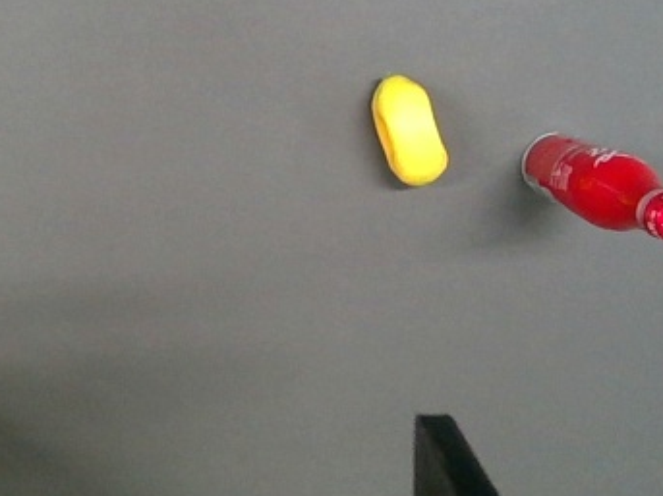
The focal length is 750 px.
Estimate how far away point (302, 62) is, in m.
0.579
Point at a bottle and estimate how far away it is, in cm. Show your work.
Position in the image: (611, 188)
Endpoints: (601, 228), (625, 152)
Size in the image = √((625 - 601)² + (228 - 152)²) = 80 px
Real size ≈ 5.1 cm
Depth = focal length · real size / size in the image = 750 · 5.1 / 80 = 47.8 cm
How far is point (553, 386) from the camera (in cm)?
62.3
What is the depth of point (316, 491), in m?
0.642
